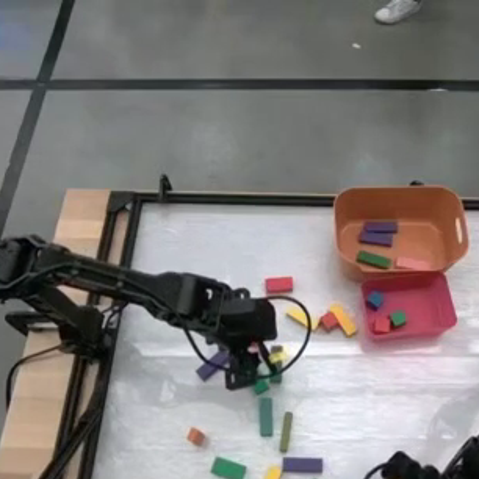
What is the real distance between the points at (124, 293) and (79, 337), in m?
0.270
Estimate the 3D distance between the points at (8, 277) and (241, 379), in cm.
37.4
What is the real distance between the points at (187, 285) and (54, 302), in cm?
24.9
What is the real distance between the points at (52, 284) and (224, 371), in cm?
30.9
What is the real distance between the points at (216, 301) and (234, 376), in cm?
15.7
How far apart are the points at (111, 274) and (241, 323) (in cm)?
19.5
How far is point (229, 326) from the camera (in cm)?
75.2
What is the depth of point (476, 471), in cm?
68.9
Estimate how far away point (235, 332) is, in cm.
75.7
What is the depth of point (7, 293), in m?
0.673
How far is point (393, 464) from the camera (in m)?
0.799
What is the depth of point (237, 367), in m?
0.840
